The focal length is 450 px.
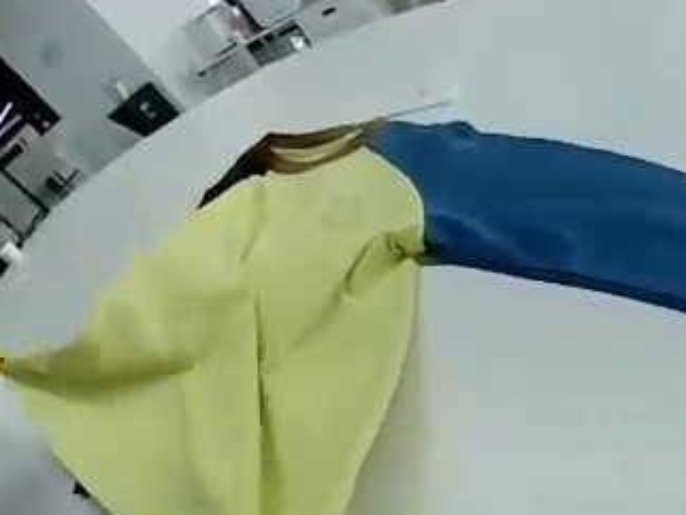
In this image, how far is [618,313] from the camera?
0.178 m

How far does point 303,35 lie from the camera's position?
2215 mm

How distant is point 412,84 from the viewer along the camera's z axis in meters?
0.506

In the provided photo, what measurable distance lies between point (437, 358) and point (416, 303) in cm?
4.0

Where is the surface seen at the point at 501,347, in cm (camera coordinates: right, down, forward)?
(7.3, 3.8, 19.4)

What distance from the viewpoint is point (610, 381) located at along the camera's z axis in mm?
157

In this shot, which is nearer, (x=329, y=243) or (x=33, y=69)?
(x=329, y=243)

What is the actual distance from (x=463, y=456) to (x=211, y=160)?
610 mm

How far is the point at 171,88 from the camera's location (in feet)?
8.314

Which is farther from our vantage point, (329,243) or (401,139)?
(401,139)

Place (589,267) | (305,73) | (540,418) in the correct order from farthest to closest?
1. (305,73)
2. (589,267)
3. (540,418)

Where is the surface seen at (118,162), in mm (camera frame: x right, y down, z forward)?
(-732, -365, 1375)

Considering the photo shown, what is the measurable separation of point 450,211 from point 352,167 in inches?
5.11

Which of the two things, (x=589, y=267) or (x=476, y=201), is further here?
(x=476, y=201)

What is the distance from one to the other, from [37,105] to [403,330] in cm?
384.1

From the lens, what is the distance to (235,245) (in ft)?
1.067

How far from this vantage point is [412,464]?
16.9 cm

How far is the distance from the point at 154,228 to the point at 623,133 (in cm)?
54.1

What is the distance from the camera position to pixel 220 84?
269.4 cm

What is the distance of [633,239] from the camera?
0.668 ft

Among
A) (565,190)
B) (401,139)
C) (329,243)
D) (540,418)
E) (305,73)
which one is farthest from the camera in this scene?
(305,73)

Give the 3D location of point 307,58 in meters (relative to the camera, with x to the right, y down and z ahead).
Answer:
(-0.064, -0.453, 0.938)

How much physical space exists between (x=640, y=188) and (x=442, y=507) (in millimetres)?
215
